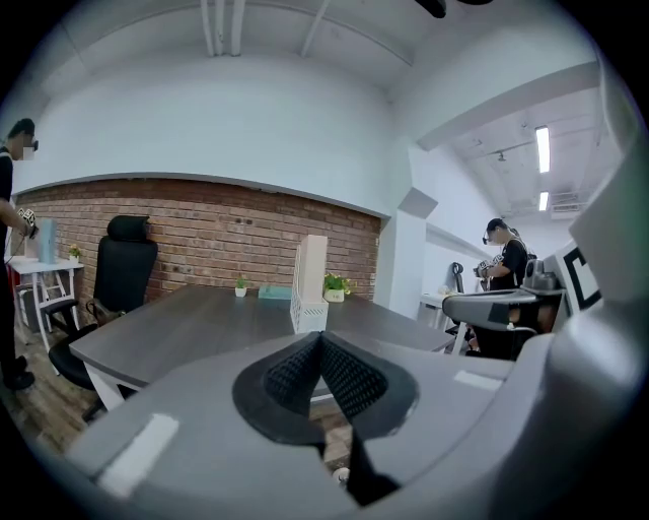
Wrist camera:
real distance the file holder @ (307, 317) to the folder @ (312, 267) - 6 inches
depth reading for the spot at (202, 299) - 24 inches
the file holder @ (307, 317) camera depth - 17 inches
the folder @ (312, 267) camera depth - 17 inches
